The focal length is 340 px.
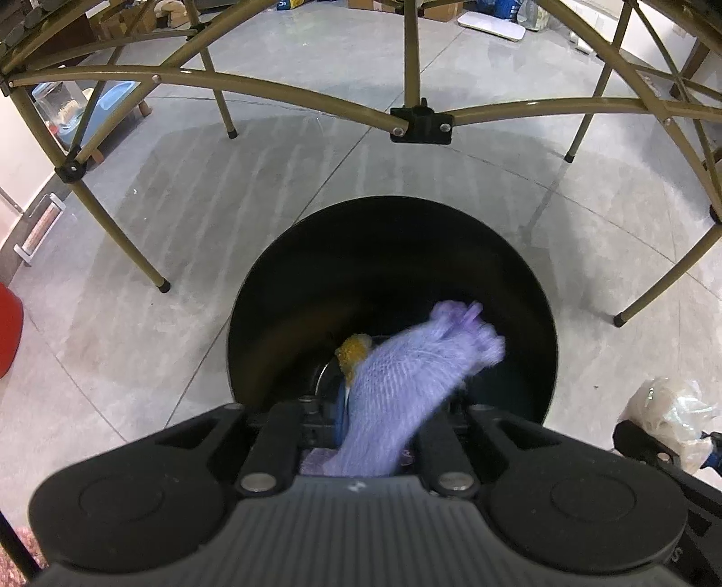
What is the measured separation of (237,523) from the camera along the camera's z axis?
0.045 metres

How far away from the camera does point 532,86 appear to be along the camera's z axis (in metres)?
0.837

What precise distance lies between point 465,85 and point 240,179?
69.9 cm

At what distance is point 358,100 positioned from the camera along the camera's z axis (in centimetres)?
77.1

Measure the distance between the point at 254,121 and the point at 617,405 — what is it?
1005 mm

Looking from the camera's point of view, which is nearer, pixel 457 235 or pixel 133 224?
pixel 457 235

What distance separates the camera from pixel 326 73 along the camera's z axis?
85.8cm

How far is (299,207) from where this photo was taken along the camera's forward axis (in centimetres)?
61.1

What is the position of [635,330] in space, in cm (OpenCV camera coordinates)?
(52.1, 5.5, 47.8)

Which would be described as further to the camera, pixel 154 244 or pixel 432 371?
pixel 154 244

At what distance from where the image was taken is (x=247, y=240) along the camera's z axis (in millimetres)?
584

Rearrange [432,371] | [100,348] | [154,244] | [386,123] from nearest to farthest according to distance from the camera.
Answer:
[432,371], [386,123], [100,348], [154,244]

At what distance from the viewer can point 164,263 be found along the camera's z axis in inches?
22.58

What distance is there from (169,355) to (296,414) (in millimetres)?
505

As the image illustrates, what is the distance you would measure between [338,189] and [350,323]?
316 millimetres

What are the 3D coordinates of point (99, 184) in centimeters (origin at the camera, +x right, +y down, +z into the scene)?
(-74.5, -33.5, 71.2)

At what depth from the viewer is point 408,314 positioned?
0.405 metres

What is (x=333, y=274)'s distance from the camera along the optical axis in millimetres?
315

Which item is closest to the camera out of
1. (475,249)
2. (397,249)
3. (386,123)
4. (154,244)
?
(386,123)

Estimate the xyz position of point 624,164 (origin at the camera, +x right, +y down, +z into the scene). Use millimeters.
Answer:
(751, -386, 674)

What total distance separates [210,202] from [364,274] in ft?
1.541

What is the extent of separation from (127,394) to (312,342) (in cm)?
37.1

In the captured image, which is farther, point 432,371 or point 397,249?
point 397,249
